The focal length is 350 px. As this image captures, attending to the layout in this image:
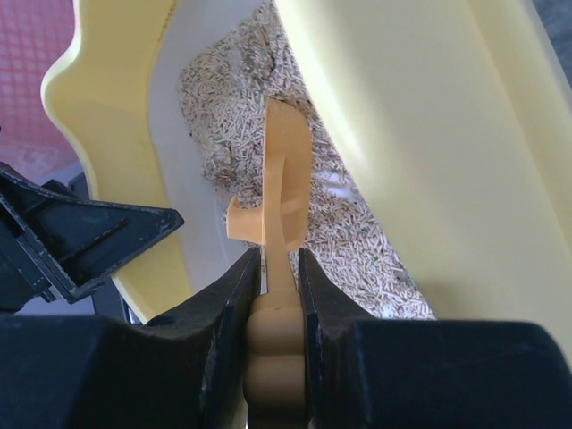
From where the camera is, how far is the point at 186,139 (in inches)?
12.83

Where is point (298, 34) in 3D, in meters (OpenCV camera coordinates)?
(0.001, -0.042, 0.082)

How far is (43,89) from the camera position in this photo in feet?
0.741

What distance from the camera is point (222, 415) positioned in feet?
0.223

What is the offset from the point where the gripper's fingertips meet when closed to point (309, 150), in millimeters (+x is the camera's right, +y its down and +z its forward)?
(15, -54, 53)

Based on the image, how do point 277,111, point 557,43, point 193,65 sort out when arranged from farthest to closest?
point 193,65 → point 277,111 → point 557,43

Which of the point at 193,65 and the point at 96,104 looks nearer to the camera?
the point at 96,104

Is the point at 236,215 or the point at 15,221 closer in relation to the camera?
the point at 236,215

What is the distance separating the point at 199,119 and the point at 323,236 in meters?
0.153

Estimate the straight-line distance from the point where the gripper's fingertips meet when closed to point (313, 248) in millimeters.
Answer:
122

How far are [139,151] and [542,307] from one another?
296mm

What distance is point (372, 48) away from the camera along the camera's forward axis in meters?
0.081

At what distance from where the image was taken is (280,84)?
262 mm

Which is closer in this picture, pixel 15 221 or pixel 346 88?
pixel 346 88

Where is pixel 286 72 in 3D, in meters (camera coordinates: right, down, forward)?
(-0.005, -0.103, 0.257)

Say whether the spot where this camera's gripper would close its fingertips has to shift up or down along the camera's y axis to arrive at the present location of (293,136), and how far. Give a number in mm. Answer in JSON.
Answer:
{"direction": "up", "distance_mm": 62}

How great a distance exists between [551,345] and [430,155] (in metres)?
0.056

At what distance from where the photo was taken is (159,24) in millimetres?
235

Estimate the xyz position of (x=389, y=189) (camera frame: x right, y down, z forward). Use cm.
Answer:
(2.2, -0.5, 8.0)

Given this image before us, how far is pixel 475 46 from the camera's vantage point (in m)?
0.095

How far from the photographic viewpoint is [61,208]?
23.0cm

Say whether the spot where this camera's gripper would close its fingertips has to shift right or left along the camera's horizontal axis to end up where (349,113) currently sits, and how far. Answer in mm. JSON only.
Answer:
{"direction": "right", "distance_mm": 18}

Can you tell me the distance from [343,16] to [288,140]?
0.395 feet

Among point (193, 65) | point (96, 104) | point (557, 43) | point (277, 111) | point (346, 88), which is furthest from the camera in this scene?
point (193, 65)

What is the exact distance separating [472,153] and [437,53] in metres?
0.027

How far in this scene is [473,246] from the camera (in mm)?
82

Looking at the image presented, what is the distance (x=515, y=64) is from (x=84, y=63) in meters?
0.237
